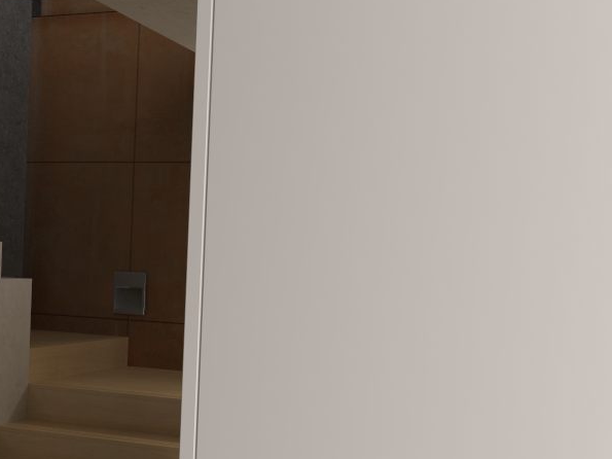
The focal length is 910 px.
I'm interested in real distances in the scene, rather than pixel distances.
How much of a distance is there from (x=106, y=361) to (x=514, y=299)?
4.69 m

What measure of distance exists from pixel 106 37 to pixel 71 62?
287 millimetres

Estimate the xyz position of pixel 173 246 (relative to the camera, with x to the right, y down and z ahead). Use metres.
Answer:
(-0.80, 0.10, 5.50)

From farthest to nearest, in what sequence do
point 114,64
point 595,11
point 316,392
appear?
point 114,64 > point 316,392 > point 595,11

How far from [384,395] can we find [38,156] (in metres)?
5.26

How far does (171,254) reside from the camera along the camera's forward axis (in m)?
5.50

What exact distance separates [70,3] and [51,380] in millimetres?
2541

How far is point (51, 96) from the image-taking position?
19.2ft

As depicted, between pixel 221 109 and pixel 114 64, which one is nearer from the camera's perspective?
pixel 221 109

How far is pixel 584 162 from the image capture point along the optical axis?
901mm

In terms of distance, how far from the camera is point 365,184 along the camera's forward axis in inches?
38.3

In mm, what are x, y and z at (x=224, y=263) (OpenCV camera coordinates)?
(-91, 39, 1020)

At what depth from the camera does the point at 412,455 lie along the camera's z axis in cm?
94

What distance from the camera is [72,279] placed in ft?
18.8

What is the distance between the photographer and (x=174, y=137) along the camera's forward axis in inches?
218

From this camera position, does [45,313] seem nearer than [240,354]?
No

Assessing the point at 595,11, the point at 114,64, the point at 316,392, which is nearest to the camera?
the point at 595,11

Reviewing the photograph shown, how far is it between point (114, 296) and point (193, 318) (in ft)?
15.4

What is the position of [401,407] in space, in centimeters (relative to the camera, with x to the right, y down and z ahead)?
(10, 19, 95)

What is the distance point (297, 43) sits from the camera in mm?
1005

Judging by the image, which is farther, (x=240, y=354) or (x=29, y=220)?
(x=29, y=220)

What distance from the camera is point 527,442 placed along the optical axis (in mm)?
904

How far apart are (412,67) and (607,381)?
0.37 meters
